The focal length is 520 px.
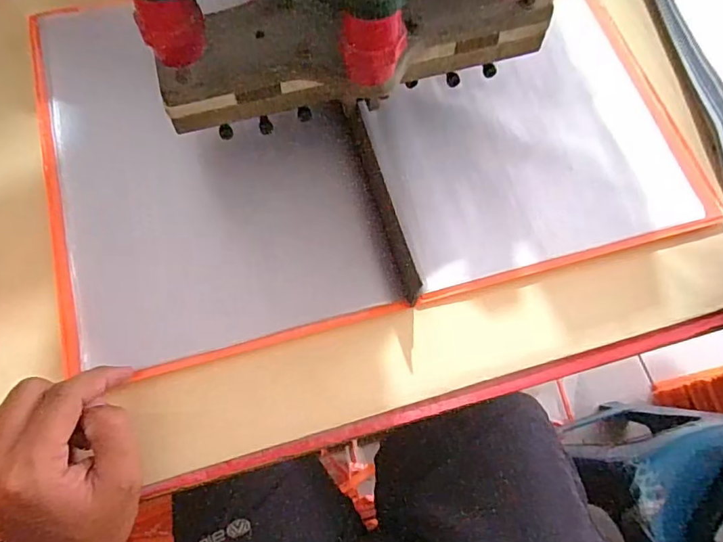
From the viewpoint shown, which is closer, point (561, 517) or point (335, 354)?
point (335, 354)

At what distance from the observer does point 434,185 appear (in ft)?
1.324

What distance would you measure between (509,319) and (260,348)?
0.178m

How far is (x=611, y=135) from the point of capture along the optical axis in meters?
0.423

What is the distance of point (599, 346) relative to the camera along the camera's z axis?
369 millimetres

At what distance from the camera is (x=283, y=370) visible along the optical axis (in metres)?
0.360

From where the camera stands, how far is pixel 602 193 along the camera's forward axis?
40.4cm

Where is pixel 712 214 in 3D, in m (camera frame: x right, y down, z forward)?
(0.258, -0.041, 0.398)

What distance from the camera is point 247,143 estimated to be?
410 millimetres

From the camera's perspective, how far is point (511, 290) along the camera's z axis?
37.8 cm

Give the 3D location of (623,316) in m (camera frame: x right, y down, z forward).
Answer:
(0.185, 0.033, 0.377)

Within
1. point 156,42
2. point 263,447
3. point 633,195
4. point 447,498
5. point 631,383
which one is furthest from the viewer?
point 631,383

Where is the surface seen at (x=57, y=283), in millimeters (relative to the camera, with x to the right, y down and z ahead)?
(-222, 10, 365)

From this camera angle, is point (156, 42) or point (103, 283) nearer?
point (156, 42)

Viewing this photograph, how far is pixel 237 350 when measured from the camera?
1.185 ft

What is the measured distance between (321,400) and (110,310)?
6.41 inches

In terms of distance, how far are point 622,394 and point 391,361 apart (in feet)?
3.303

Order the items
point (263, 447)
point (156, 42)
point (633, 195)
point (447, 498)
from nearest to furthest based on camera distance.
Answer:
1. point (156, 42)
2. point (263, 447)
3. point (633, 195)
4. point (447, 498)

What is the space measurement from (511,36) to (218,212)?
244 millimetres

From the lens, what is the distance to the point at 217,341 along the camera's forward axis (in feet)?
1.196

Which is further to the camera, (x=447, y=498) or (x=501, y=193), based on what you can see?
(x=447, y=498)

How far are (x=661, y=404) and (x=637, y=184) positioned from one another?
0.933 metres

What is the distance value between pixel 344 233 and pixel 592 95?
0.236m
